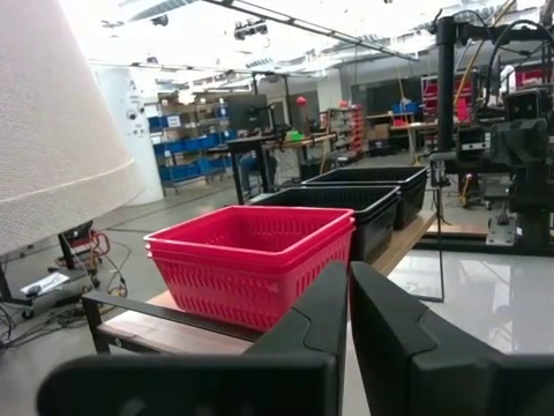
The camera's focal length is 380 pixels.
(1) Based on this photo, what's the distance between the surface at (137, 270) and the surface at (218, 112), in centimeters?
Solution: 268.1 cm
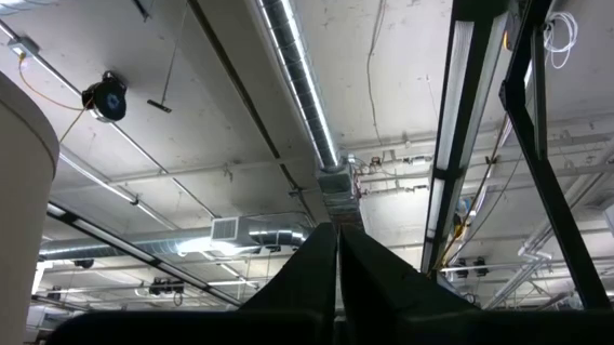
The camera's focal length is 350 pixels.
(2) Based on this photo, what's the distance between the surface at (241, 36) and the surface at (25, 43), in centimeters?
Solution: 119.0 cm
